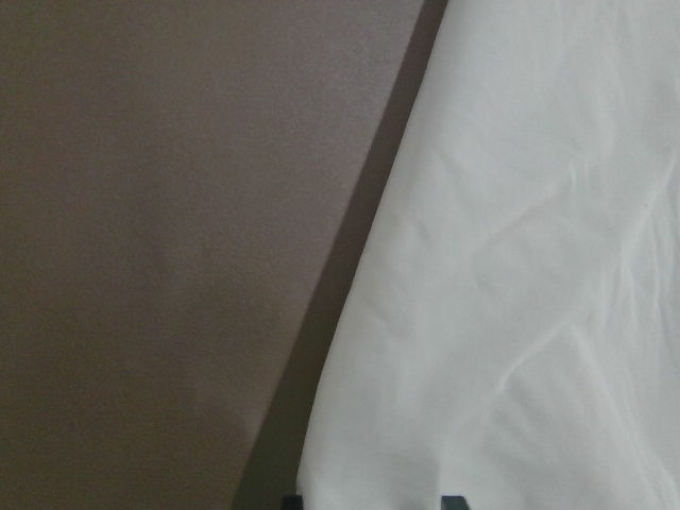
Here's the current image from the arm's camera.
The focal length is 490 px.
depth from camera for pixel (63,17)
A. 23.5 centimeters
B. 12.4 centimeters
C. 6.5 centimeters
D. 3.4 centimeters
B. 12.4 centimeters

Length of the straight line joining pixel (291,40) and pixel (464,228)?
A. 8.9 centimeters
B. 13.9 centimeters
A. 8.9 centimeters

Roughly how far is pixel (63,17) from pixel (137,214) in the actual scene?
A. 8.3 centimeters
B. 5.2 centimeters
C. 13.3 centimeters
B. 5.2 centimeters

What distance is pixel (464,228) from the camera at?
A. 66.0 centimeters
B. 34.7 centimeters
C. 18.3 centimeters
C. 18.3 centimeters

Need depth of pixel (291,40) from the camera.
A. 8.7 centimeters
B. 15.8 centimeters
B. 15.8 centimeters

